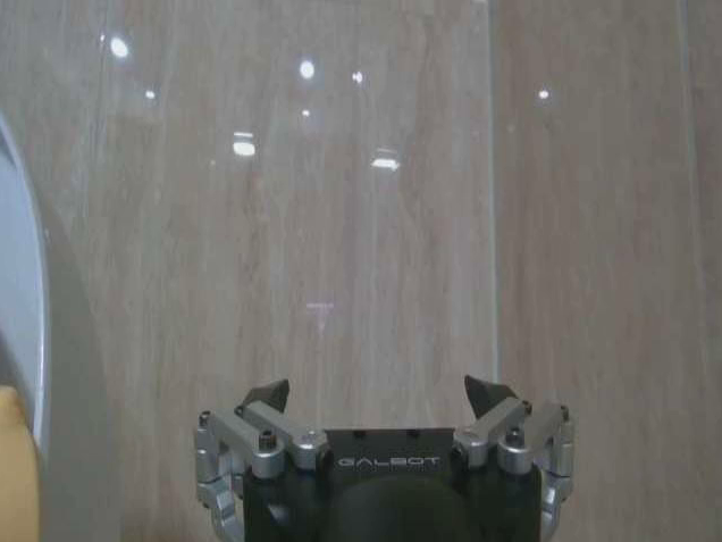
From where the picture was taken, the spot at (x=225, y=190) is about 18.8 inches away.
The depth of the spot at (x=424, y=326) is 19.0 inches.
Taking depth into account, the spot at (x=327, y=315) and the spot at (x=170, y=430) are 8.4 inches apart.
The spot at (x=634, y=426) sits 16.1 inches from the camera.
